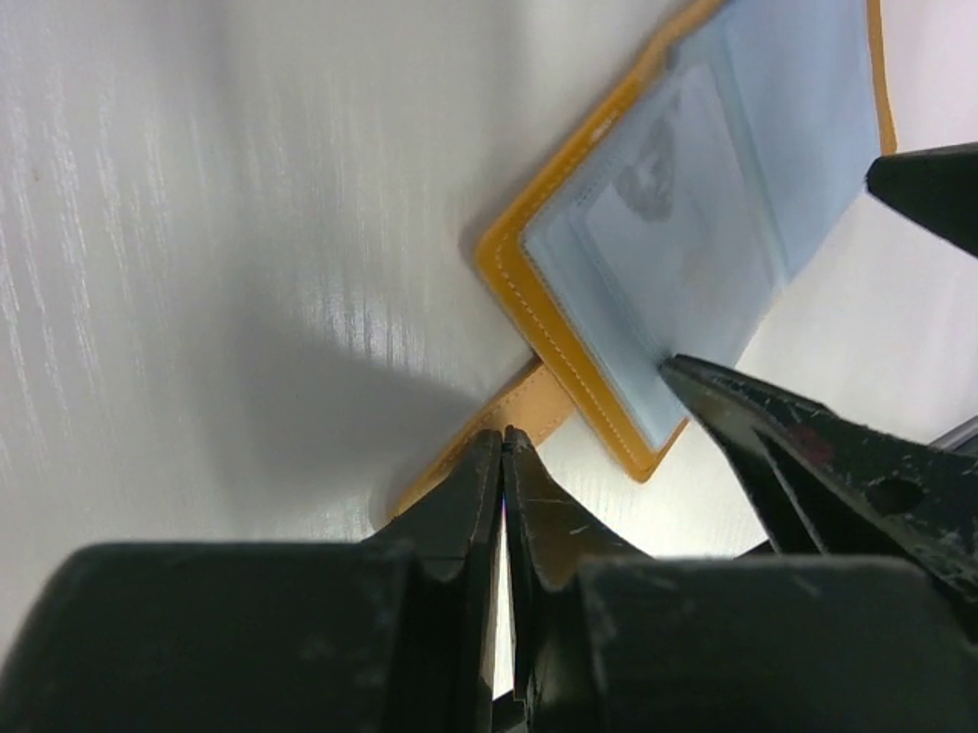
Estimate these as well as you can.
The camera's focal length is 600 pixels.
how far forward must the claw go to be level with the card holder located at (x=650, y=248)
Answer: 43 millimetres.
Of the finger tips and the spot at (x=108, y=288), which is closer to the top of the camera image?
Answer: The spot at (x=108, y=288).
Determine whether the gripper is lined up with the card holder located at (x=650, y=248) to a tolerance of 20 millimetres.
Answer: No.
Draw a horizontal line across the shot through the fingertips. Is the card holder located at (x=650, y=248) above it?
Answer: Yes.
